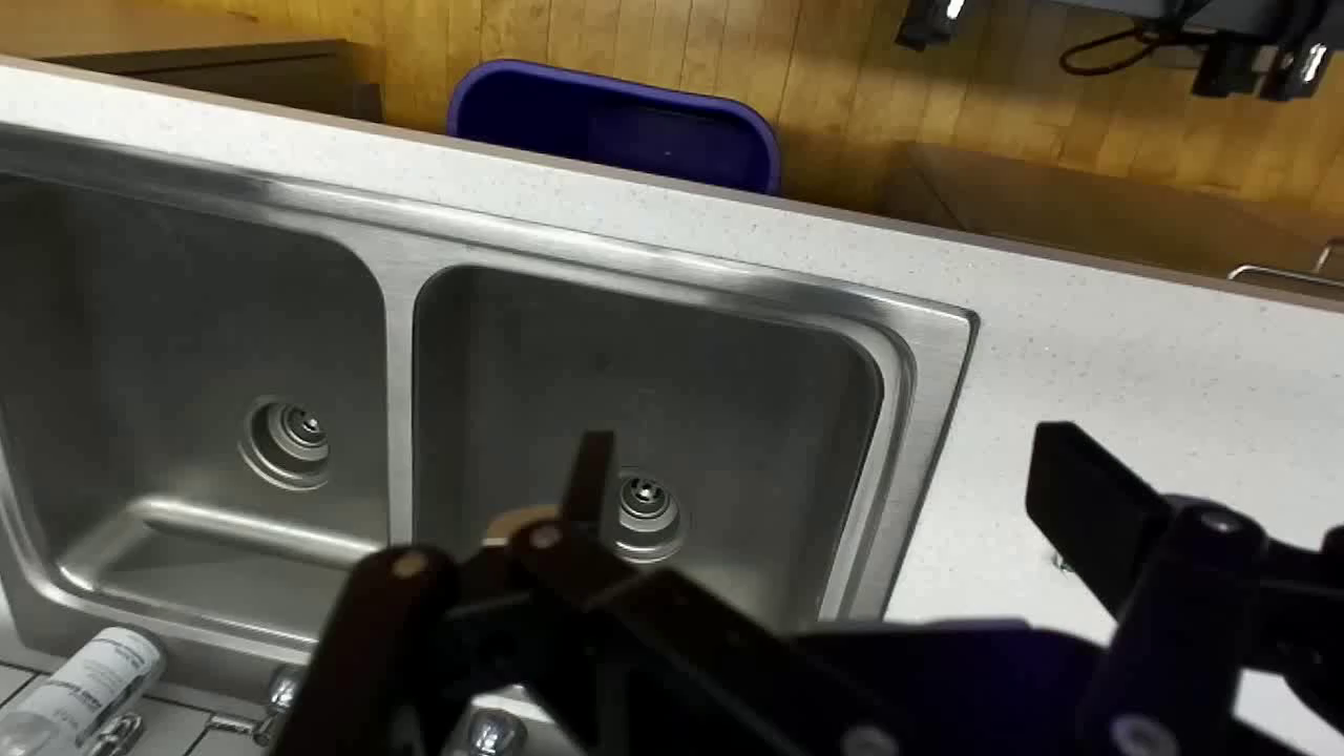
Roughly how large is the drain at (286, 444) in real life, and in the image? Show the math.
Physical size ~ 9.0 cm
Edge pixels: (244, 434), (329, 455)
Size in pixels = sqrt((329 - 244)**2 + (455 - 434)**2) = 88 px
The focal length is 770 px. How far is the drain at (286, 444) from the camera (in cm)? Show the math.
Depth = focal length * physical size / size in pixels = 770 * 9.0 / 88 = 78.8 cm
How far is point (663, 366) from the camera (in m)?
0.712
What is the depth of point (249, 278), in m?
0.735
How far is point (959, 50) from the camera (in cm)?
125.7
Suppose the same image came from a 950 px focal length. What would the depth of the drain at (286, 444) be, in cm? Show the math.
Depth = focal length * physical size / size in pixels = 950 * 9.0 / 88 = 97.2 cm
